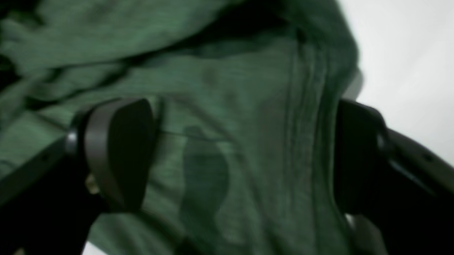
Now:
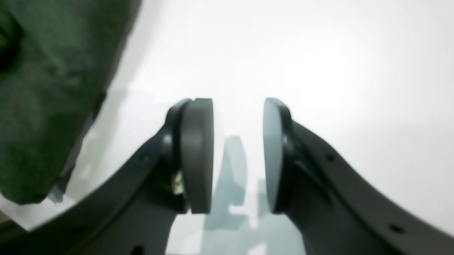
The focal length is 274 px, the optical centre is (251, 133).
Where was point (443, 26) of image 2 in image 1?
out of view
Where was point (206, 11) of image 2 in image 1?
out of view
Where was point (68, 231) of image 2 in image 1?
on the gripper
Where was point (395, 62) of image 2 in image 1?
out of view
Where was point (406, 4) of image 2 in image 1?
out of view
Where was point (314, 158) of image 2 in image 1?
on the gripper
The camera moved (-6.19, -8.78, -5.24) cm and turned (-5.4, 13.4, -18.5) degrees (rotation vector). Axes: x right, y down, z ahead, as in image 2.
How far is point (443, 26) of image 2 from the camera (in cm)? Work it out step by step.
Same point in image 1: out of view, so can't triangulate
Depth ≈ 15.7 cm
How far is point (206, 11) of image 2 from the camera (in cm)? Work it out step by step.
Same point in image 1: out of view, so can't triangulate
Depth ≈ 18.8 cm
